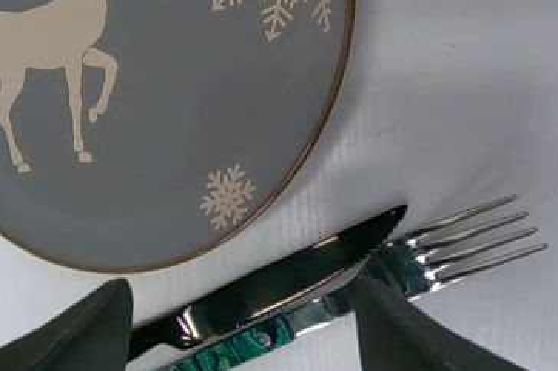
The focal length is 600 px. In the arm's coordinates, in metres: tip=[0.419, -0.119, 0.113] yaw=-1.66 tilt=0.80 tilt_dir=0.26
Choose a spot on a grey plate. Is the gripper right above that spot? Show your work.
Grey plate: at (124, 17)
Going straight down, the gripper lands at: (327, 236)
Gap right in the image ≈ -0.086 m
Gap up in the image ≈ 0.089 m
Image right, in the arm's axes = (cos(yaw), sin(yaw)) = (cos(-1.66), sin(-1.66)) = (-0.089, -0.996)
Image up, in the arm's axes = (-sin(yaw), cos(yaw)) = (0.996, -0.089)
Move = gap right × image right + gap up × image up = -0.086 × (-0.089, -0.996) + 0.089 × (0.996, -0.089) = (0.096, 0.078) m
Target = tip + move = (0.419, -0.119) + (0.096, 0.078) = (0.515, -0.041) m
Distance to move = √(0.096² + 0.078²) = 0.124 m
Lined up (within 0.02 m)? 0.124 ≥ 0.02, so no
